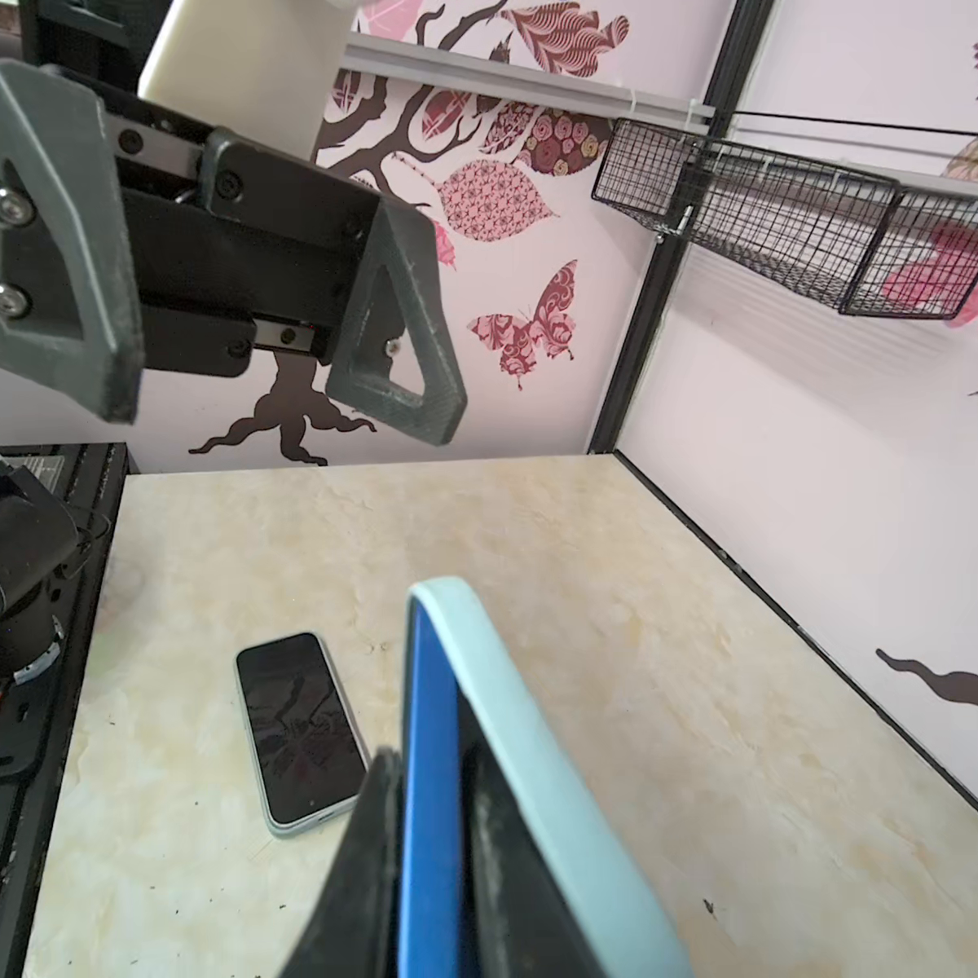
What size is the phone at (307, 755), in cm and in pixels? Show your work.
Physical size ~ 14.7 cm
Opposite edges: (276, 639), (324, 819)
Apparent size = sqrt((324 - 276)**2 + (819 - 639)**2) = 186 px
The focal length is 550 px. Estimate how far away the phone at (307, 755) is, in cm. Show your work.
Distance from the camera = focal length * physical size / apparent size = 550 * 14.7 / 186 = 43.5 cm
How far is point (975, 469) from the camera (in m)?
0.499
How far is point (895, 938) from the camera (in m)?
0.377
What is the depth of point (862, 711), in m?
0.538
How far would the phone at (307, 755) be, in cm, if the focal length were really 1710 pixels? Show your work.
Distance from the camera = focal length * physical size / apparent size = 1710 * 14.7 / 186 = 135.1 cm
